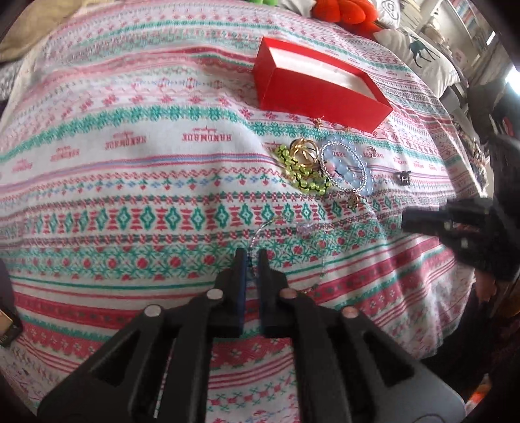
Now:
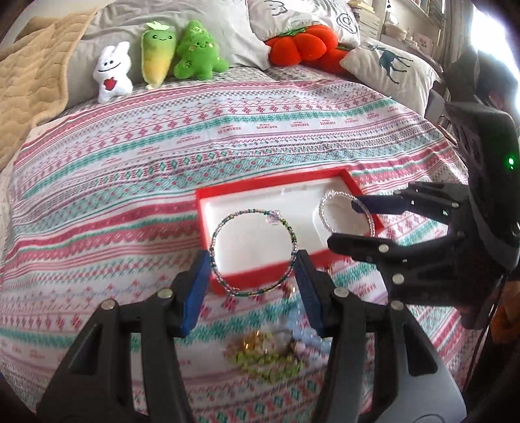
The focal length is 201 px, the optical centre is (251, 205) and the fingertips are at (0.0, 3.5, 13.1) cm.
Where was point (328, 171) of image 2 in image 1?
[355, 68]
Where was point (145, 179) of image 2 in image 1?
[208, 36]
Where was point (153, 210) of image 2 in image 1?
[214, 49]
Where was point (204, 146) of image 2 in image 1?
[258, 34]
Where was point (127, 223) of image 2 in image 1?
[187, 54]
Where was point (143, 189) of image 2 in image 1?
[206, 39]
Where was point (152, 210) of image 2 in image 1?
[213, 50]
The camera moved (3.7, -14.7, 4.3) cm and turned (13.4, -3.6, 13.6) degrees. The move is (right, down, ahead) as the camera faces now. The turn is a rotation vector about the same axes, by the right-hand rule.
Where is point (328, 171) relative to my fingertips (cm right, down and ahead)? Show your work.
Same point in image 1: (355, 68)
Lens distortion: too large to triangulate
Depth ~ 22.0 cm
Right of the camera ~ 9.0 cm
Down from the camera ~ -4.0 cm
Offset = (right, down, depth) - fingertips = (9.0, -4.0, 22.0) - (0.0, 3.5, 13.1) = (9.0, -7.5, 8.9) cm
Between the fingers? no
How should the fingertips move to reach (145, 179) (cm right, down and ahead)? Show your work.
Same point in image 1: (208, 36)
Lens distortion: too large to triangulate
Depth ~ 24.1 cm
Right of the camera ~ -14.2 cm
Down from the camera ~ -3.4 cm
Offset = (right, down, depth) - fingertips = (-14.2, -3.4, 24.1) - (0.0, 3.5, 13.1) = (-14.2, -6.9, 11.0) cm
Between the fingers? no
